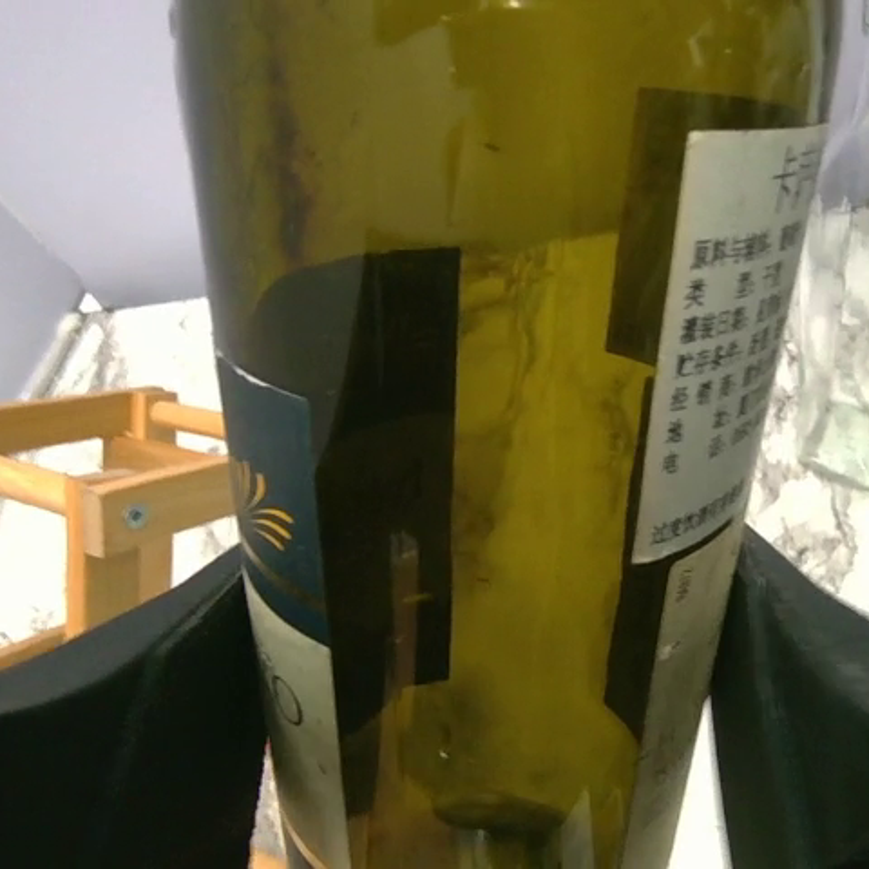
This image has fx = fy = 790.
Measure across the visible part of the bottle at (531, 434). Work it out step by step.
Physical span ≈ 5.8 cm
Endpoints: (227, 434), (759, 434)
Span in pixels = 759 - 227 = 532 px
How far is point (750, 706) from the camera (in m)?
0.089
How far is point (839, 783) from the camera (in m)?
0.064
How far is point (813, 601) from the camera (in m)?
0.098
